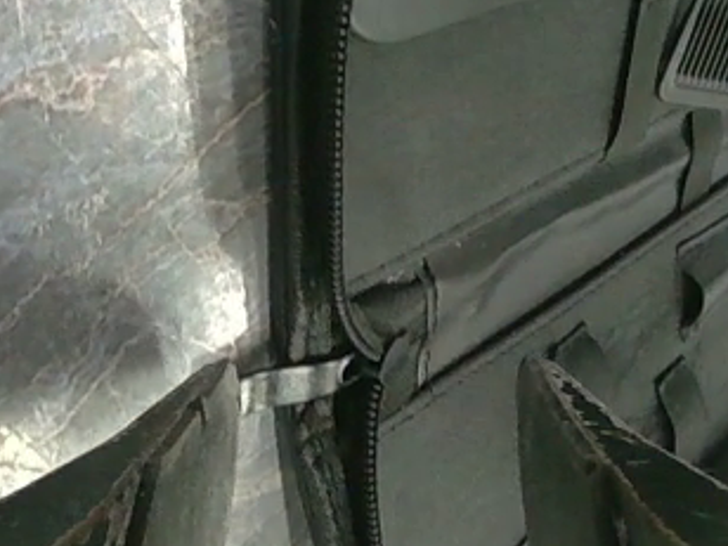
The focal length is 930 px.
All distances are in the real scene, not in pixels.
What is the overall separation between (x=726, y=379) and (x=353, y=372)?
178 millimetres

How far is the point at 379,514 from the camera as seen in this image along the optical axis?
18.8 cm

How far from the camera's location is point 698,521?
0.082 m

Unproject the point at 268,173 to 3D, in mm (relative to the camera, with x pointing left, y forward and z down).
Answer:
(15, 150, -16)

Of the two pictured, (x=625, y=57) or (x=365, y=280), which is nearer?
(x=365, y=280)

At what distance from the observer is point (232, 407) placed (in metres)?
0.140

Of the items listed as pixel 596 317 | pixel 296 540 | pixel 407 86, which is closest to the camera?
pixel 407 86

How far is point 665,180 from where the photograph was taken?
0.822ft

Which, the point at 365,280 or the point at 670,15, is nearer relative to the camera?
the point at 365,280

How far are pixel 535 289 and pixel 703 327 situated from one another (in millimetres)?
95

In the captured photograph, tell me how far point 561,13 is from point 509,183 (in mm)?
36

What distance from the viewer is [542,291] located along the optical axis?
219 mm

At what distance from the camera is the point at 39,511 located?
8.6 centimetres

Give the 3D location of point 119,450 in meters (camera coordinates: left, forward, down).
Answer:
(0.027, 0.104, 0.020)

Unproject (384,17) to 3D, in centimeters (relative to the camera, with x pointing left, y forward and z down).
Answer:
(-0.3, 14.0, -3.9)

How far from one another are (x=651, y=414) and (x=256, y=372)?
148 mm

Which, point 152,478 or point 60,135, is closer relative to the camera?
point 152,478

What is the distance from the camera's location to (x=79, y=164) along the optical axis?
0.405ft

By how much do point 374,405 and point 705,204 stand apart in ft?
0.486

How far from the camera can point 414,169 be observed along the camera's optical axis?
16.7cm

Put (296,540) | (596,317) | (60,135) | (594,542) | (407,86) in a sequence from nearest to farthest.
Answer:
(594,542), (60,135), (407,86), (296,540), (596,317)

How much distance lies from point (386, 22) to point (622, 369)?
0.146 meters

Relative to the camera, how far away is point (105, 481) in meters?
0.095
